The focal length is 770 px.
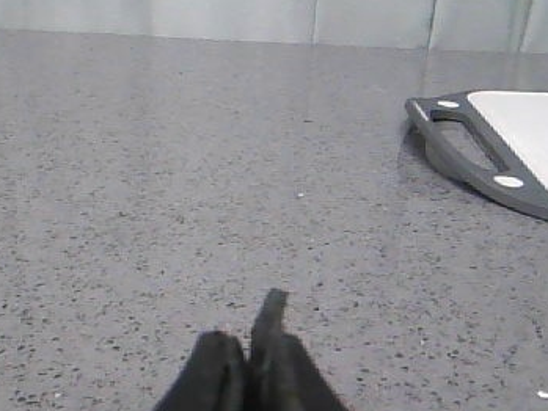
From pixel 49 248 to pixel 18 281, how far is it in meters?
0.031

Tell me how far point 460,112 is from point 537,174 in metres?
0.120

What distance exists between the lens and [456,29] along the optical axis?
769 mm

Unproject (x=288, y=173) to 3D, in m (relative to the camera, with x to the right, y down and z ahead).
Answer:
(0.008, -0.018, 0.437)

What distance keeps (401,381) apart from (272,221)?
0.436ft

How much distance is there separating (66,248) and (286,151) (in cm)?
17.3

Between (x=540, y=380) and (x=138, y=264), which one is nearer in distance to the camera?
(x=540, y=380)

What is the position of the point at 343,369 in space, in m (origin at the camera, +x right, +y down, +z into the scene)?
(0.024, 0.057, 0.267)

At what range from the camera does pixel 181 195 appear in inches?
15.79

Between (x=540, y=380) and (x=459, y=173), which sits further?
(x=459, y=173)

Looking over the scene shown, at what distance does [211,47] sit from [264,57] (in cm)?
5.8

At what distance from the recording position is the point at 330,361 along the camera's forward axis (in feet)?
0.887

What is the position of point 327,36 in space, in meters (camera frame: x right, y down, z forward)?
(0.053, -0.168, 0.771)

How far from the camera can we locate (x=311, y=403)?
3.78 inches

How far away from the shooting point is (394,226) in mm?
378

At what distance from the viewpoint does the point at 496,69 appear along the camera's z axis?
2.312ft

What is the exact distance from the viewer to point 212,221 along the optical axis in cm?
37.3

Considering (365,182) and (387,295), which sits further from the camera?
(365,182)

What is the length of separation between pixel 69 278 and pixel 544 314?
0.628 ft

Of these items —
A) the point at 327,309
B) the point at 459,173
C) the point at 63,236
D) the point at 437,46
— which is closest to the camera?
the point at 327,309

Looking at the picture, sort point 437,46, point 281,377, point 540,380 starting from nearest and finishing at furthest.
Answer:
point 281,377 < point 540,380 < point 437,46

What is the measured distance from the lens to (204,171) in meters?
0.433

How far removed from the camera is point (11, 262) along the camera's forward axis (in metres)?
0.324
